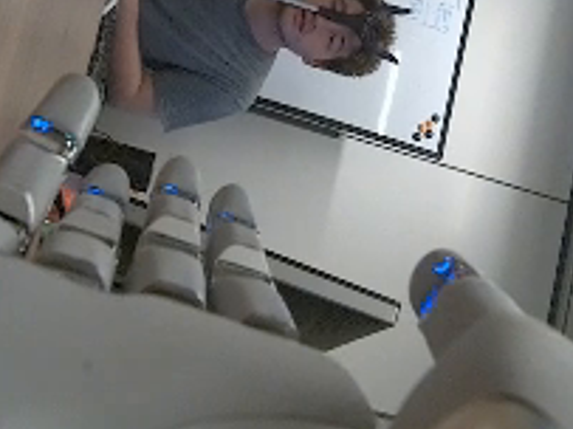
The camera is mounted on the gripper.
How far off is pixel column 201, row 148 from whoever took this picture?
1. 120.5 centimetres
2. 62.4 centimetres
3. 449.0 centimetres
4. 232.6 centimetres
4.
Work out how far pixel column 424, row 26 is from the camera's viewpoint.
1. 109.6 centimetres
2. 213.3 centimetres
2.
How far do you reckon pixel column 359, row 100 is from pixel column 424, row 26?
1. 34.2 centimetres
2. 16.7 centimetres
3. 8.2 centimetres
1.
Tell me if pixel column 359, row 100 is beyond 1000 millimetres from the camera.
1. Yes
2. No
1.
